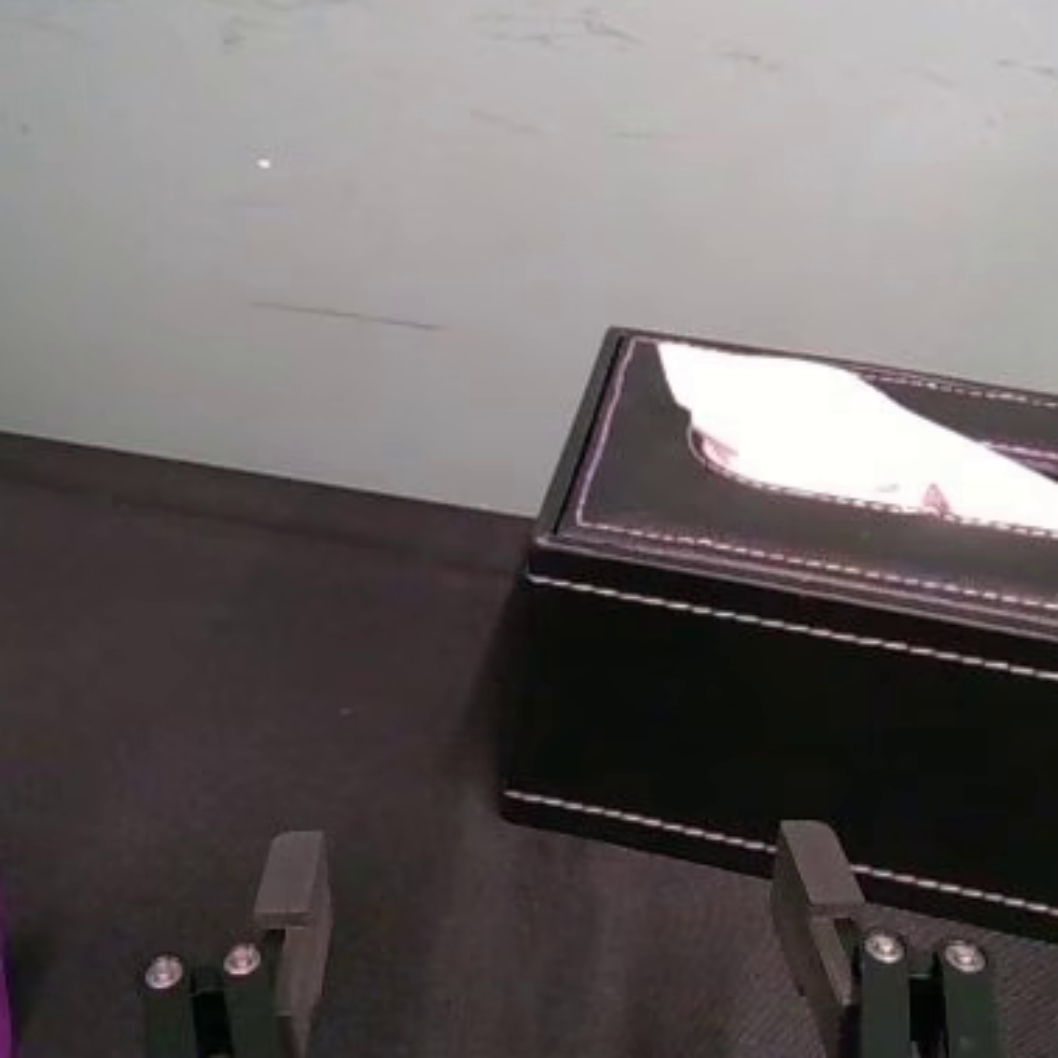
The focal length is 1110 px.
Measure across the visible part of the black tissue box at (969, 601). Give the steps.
Physical size ≈ 15.0 cm
Edge pixels: (915, 904), (1008, 389)
Size in pixels = sqrt((1008 - 915)^2 + (904 - 389)^2) = 523 px
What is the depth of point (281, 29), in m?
0.602
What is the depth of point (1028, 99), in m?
0.536
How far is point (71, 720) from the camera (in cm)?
32.6
